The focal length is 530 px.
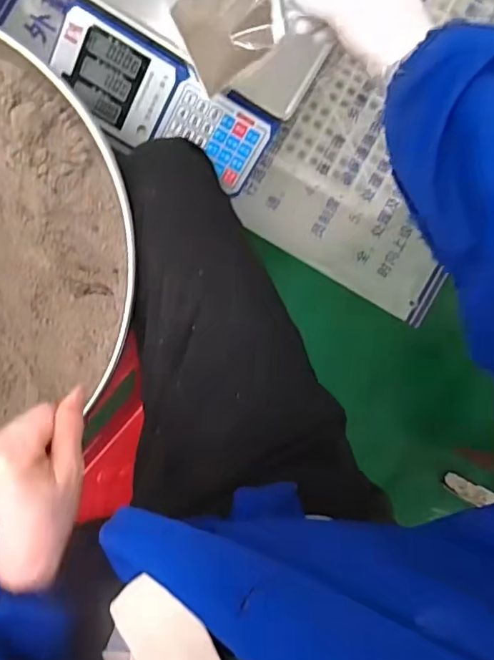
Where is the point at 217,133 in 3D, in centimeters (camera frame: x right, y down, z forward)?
(-4.0, -24.6, 66.9)

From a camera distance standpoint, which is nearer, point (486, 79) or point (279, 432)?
point (486, 79)

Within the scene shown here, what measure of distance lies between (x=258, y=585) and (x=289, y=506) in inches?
5.65

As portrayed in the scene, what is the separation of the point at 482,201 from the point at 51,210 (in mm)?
437

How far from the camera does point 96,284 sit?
0.664 m

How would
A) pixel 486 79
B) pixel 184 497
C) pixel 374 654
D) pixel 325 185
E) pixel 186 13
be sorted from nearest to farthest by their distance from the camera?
1. pixel 374 654
2. pixel 486 79
3. pixel 184 497
4. pixel 186 13
5. pixel 325 185

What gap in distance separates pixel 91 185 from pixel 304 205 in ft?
1.016

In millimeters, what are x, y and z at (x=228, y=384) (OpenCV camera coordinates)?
(-20, 50, 498)

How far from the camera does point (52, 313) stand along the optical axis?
0.665 meters

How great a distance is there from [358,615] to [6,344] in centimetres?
60.6

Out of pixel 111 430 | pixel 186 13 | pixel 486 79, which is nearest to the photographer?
pixel 486 79

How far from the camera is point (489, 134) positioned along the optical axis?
0.383 metres

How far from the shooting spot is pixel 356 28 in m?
0.432

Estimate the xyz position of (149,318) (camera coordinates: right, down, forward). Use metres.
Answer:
(-0.101, -0.012, 0.535)

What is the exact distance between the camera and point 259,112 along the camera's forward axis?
657 mm

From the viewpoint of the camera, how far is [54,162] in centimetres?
57.2

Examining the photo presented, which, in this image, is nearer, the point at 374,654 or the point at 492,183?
the point at 374,654

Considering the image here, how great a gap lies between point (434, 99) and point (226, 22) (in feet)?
0.751

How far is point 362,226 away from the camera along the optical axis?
780 millimetres

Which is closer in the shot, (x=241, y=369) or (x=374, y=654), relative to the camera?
(x=374, y=654)

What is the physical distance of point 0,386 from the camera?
2.257 feet

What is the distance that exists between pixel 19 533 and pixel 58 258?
369mm

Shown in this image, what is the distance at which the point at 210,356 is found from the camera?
502 millimetres
